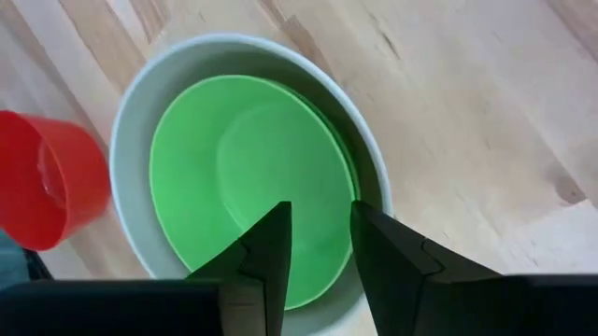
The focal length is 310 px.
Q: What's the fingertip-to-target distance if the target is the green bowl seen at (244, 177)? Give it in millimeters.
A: About 95 mm.
